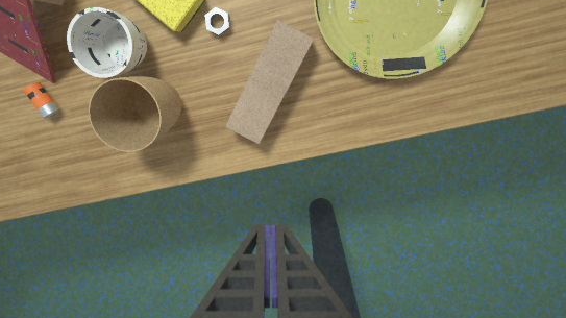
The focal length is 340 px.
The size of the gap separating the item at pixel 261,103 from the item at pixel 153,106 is 7.1 cm.
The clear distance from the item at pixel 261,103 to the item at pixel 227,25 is 5.8 cm.
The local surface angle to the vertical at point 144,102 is 90 deg.
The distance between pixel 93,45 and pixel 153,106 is 11.8 cm.
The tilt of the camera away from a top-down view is 17 deg.
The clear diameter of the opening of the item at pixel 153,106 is 9.0 cm.
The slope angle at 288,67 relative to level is 0 deg.
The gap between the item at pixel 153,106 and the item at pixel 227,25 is 9.6 cm.
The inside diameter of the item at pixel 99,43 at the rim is 7.8 cm.
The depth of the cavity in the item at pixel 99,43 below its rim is 6.4 cm.
